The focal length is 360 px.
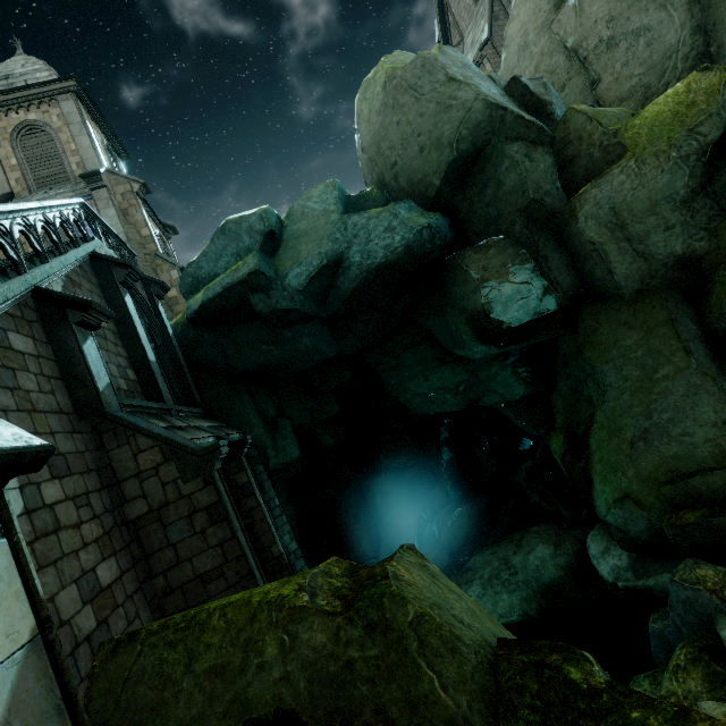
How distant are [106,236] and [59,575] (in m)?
10.7

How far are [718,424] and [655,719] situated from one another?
7.49 metres

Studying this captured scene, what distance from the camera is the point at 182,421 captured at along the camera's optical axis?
349 inches

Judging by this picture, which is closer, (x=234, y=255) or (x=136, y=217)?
(x=234, y=255)

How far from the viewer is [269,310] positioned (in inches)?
450

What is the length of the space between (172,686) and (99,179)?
67.8ft

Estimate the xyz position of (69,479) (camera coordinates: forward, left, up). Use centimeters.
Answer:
(527, 426, -169)

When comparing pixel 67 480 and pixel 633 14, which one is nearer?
pixel 67 480

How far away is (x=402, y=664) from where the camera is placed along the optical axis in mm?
2613

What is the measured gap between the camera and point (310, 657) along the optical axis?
2598 millimetres

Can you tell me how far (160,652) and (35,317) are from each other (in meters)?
6.09

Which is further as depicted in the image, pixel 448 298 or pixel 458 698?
pixel 448 298

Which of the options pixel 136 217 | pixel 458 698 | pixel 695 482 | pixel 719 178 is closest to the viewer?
pixel 458 698

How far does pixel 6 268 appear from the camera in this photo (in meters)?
6.02

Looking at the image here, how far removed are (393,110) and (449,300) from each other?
219 inches

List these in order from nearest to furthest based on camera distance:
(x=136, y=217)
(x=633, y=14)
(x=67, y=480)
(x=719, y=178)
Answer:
(x=67, y=480), (x=719, y=178), (x=633, y=14), (x=136, y=217)

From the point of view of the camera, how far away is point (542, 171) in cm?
927

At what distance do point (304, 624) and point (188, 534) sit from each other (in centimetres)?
435

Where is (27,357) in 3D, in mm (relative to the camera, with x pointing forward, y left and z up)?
(5512, 5090, 78)

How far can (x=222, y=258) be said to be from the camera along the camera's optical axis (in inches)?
456

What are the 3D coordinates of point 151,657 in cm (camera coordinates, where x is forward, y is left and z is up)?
(269, 157, -218)

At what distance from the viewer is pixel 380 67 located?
10539 millimetres

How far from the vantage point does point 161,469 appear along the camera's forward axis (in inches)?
245
